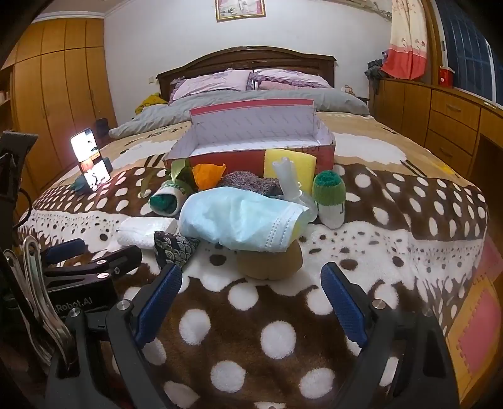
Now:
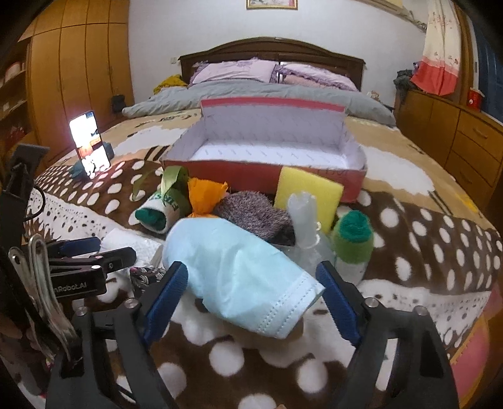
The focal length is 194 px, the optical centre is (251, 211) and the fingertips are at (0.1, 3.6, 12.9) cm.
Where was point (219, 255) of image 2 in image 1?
[229, 203]
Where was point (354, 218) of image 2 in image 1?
[327, 173]
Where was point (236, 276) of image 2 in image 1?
[243, 215]
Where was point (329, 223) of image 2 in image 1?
[309, 185]
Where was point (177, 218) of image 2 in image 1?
[186, 197]
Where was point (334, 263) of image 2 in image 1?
[318, 211]
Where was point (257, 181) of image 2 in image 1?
[247, 164]
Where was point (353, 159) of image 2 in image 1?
[325, 141]
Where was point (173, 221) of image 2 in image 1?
[183, 200]
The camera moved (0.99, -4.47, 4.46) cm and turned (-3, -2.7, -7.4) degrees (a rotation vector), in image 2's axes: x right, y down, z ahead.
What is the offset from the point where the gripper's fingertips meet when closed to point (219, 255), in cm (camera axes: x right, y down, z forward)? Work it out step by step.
Same point in image 1: (229, 203)
Lens distortion: small
With the camera's turn undone = (229, 203) rotated by (3, 2.7, 7.4) degrees = (240, 191)
Parallax in y = 191 - 255 = -64 px
Pixels from centre = 191 - 211 = -20 px
Depth = (focal length * move down - pixels from centre * move ahead) / parallax = (194 * (-4.47) - (-20) * 4.46) / (-64) = (-867.18 - (-89.2)) / (-64) = -777.98 / (-64) = 12.2 cm
Right of the camera = (x - centre x) * depth / focal length = (219 - 251) * 12.2 / 194 = -2.0 cm
Down from the camera = (y - centre y) * depth / focal length = (255 - 211) * 12.2 / 194 = 2.8 cm
Offset = (right, down, depth) - fingertips = (-2.0, 2.8, 12.2) - (0.1, 3.6, 12.9) = (-2.1, -0.8, -0.7) cm
Would closing now pinch that exact spot? maybe
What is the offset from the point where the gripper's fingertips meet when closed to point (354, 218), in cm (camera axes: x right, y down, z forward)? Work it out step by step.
Same point in image 1: (327, 173)
Lens distortion: too large to triangulate
Depth by eye ~ 14.7 cm
Right of the camera ~ 8.7 cm
Down from the camera ~ 0.6 cm
Offset = (right, down, depth) - fingertips = (8.7, 0.6, 14.7) - (0.1, 3.6, 12.9) = (8.6, -3.0, 1.8) cm
Would closing now pinch that exact spot? no
